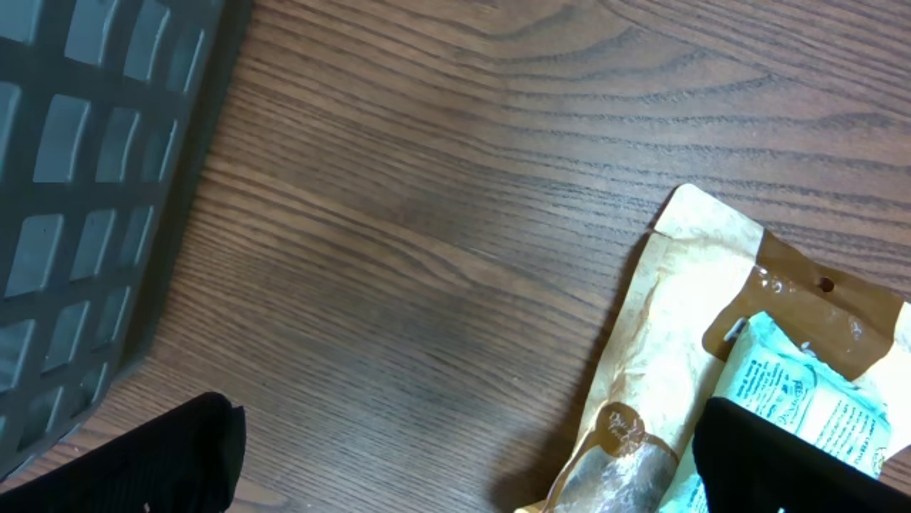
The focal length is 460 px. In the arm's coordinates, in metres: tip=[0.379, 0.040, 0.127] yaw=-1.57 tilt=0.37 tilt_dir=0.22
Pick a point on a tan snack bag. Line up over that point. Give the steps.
Tan snack bag: at (719, 272)
Spot straight below the gripper: (478, 298)
Offset right in the picture ≈ 0.107 m
Offset up in the picture ≈ 0.018 m
Picture right, in the arm's axes = (cos(yaw), sin(yaw)) = (cos(-1.57), sin(-1.57)) = (0.001, -1.000)
Picture up, in the arm's axes = (-sin(yaw), cos(yaw)) = (1.000, 0.001)
Move = offset right * picture right + offset up * picture up = 0.107 * (0.001, -1.000) + 0.018 * (1.000, 0.001) = (0.018, -0.107) m
Target = tip + move = (0.379, 0.040) + (0.018, -0.107) = (0.397, -0.067) m
Distance to move = sqrt(0.018^2 + (-0.107)^2) = 0.109 m
Lined up already (within 0.02 m)? 0.109 >= 0.02, so no
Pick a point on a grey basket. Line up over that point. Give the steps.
Grey basket: at (103, 57)
Spot straight below the gripper: (478, 298)
Offset right in the picture ≈ -0.113 m
Offset up in the picture ≈ 0.089 m
Picture right, in the arm's axes = (cos(yaw), sin(yaw)) = (cos(-1.57), sin(-1.57)) = (0.001, -1.000)
Picture up, in the arm's axes = (-sin(yaw), cos(yaw)) = (1.000, 0.001)
Move = offset right * picture right + offset up * picture up = -0.113 * (0.001, -1.000) + 0.089 * (1.000, 0.001) = (0.089, 0.113) m
Target = tip + move = (0.379, 0.040) + (0.089, 0.113) = (0.468, 0.153) m
Distance to move = sqrt(0.089^2 + 0.113^2) = 0.144 m
Lined up already (within 0.02 m)? 0.144 >= 0.02, so no
